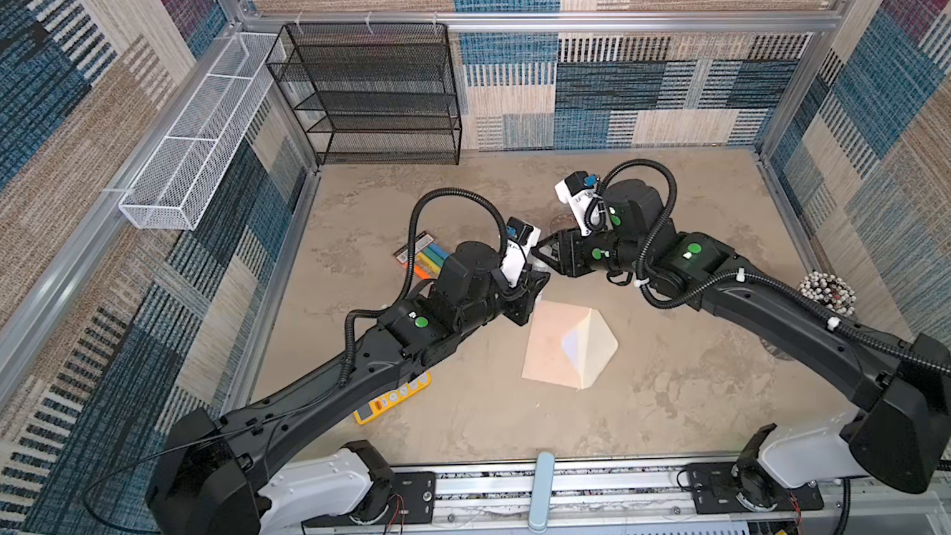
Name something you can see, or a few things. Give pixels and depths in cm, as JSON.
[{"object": "white letter paper", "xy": [575, 342], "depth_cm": 91.5}, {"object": "pink envelope", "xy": [569, 346], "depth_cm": 91.0}, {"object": "aluminium base rail", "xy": [651, 506], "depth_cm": 74.4}]
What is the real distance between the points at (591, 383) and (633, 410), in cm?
8.4
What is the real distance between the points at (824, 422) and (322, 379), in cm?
56.8
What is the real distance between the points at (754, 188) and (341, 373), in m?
1.019
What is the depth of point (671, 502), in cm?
74.7
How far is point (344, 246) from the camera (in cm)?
105.7
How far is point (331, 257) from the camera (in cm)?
104.1
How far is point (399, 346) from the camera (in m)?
0.529
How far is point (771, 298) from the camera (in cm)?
49.7
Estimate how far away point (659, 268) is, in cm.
56.7
